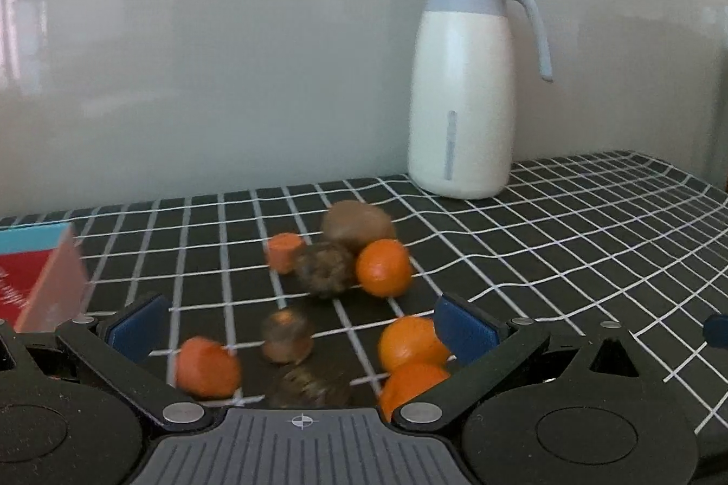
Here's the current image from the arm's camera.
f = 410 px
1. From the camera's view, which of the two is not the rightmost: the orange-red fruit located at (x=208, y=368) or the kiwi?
the orange-red fruit
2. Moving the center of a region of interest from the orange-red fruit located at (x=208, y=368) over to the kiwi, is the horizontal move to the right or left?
right
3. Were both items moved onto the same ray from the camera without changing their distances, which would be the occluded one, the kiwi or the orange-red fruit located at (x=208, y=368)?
the kiwi
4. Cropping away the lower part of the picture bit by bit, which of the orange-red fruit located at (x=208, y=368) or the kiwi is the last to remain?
the kiwi
